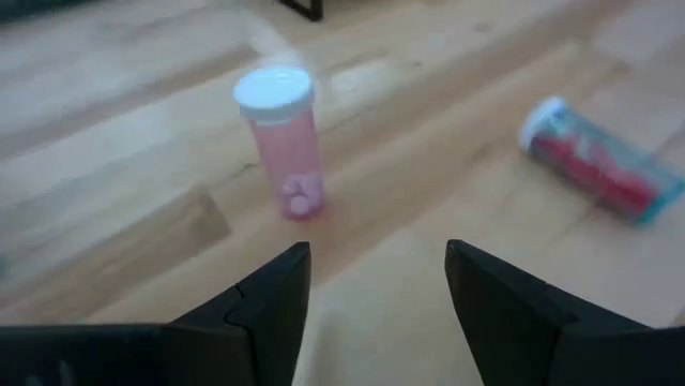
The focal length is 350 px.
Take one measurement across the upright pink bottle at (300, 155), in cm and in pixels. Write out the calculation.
True span ≈ 6.2 cm
Edges: (264, 68), (321, 204)
Apparent span = √((321 − 264)² + (204 − 68)²) = 147 px
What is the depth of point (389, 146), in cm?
18.5
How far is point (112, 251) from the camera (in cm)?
15.1
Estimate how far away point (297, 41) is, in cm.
27.0
